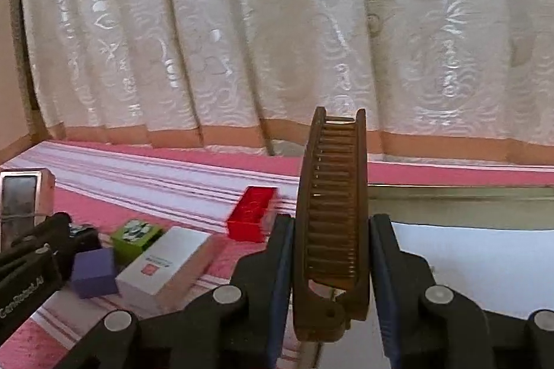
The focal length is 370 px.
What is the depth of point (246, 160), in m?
0.46
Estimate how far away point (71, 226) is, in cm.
25.5
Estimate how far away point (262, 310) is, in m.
0.07
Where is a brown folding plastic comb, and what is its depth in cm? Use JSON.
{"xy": [334, 227], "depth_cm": 10.8}
